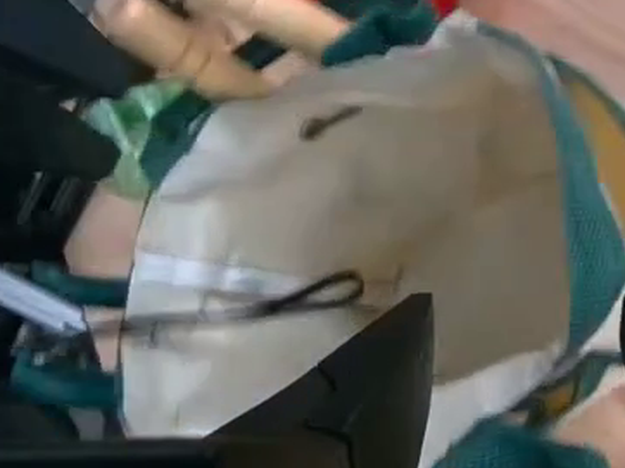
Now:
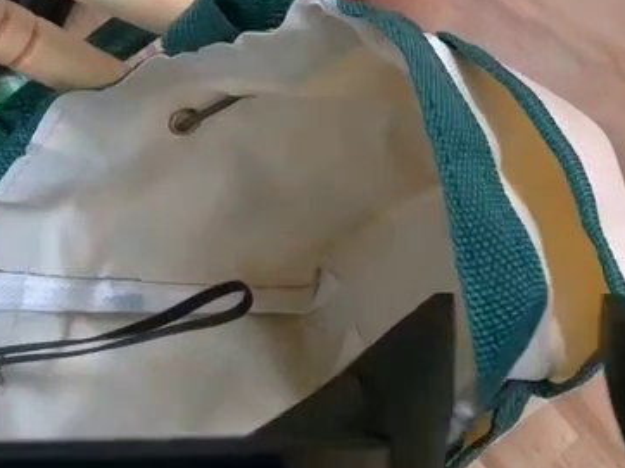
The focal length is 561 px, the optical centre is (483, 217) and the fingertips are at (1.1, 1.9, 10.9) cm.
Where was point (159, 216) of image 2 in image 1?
[285, 208]
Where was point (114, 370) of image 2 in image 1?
[236, 342]
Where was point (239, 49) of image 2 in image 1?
[380, 66]
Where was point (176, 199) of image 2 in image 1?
[296, 197]
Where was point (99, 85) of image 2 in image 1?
[255, 95]
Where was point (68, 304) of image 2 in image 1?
[205, 285]
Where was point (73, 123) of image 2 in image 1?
[227, 128]
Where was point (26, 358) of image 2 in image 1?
[173, 326]
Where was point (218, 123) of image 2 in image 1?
[340, 131]
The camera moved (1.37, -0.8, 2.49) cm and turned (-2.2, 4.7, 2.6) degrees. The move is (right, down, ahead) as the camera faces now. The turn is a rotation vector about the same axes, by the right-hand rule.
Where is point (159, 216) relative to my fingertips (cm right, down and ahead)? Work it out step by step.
Match in image 1: (285, 208)
Lens distortion: small
With the camera's turn undone = (285, 208) rotated by (2.2, -4.7, -2.6) degrees = (231, 196)
Shift in x = 231 - 159 = 72 px
Pixels from centre = 231 - 483 = -252 px
Depth = (focal length * move right - pixels from centre * move ahead) / shift = (561 * 1.37 - (-252) * 2.49) / 72 = (768.57 - (-627.48)) / 72 = 1396.05 / 72 = 19.4 cm
Right of the camera = (x - centre x) * depth / focal length = (159 - 483) * 19.4 / 561 = -11.2 cm
Down from the camera = (y - centre y) * depth / focal length = (216 - 217) * 19.4 / 561 = 0.0 cm
Offset = (right, down, depth) - fingertips = (-11.2, 0.0, 19.4) - (1.1, 1.9, 10.9) = (-12.3, -1.9, 8.5) cm
If I closed now, would that point be between the fingertips? no
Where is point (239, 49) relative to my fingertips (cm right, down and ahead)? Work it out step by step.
Match in image 1: (380, 66)
Lens distortion: small
With the camera's turn undone = (380, 66) rotated by (2.2, -4.7, -2.6) degrees = (323, 46)
Shift in x = 323 - 239 = 84 px
Pixels from centre = 323 - 483 = -160 px
Depth = (focal length * move right - pixels from centre * move ahead) / shift = (561 * 1.37 - (-160) * 2.49) / 84 = (768.57 - (-398.4)) / 84 = 1166.97 / 84 = 13.9 cm
Right of the camera = (x - centre x) * depth / focal length = (239 - 483) * 13.9 / 561 = -6.0 cm
Down from the camera = (y - centre y) * depth / focal length = (49 - 217) * 13.9 / 561 = -4.2 cm
Offset = (right, down, depth) - fingertips = (-6.0, -4.2, 13.9) - (1.1, 1.9, 10.9) = (-7.1, -6.1, 3.0) cm
If I closed now, would that point be between the fingertips? no
